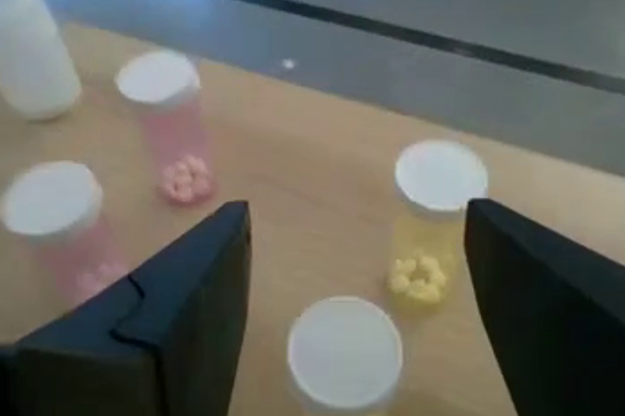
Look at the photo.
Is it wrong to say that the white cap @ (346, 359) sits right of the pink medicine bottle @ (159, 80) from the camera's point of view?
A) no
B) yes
A)
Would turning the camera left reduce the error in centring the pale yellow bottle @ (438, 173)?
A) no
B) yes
A)
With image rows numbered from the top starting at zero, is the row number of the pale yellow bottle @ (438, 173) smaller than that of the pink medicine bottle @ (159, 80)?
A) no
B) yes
A)
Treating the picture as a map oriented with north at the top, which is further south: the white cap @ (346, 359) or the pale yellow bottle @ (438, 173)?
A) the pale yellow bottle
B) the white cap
B)
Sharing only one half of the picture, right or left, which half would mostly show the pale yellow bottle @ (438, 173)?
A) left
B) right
B)
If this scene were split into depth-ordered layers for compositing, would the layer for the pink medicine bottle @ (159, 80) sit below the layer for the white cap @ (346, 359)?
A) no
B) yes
B)
